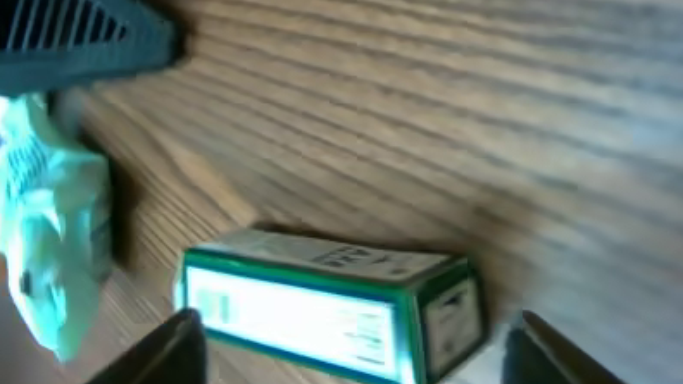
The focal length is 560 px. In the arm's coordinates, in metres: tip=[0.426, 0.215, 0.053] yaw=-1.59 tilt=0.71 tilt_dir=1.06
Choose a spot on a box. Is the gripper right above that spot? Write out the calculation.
Box: pixel (366, 312)
Where the gripper would land: (494, 252)
Error right in the image ≈ -0.017 m
Error up in the image ≈ -0.009 m
Image right, in the arm's axes = (cos(yaw), sin(yaw)) = (cos(-1.59), sin(-1.59)) = (-0.019, -1.000)
Image up, in the arm's axes = (-sin(yaw), cos(yaw)) = (1.000, -0.019)
Move = error right × image right + error up × image up = -0.017 × (-0.019, -1.000) + (-0.009) × (1.000, -0.019) = (-0.009, 0.017) m
New position = tip + move = (0.426, 0.215) + (-0.009, 0.017) = (0.417, 0.232) m
Length of the move = √((-0.009)² + 0.017²) = 0.019 m
Lined up (within 0.02 m)? 0.019 < 0.02, so yes
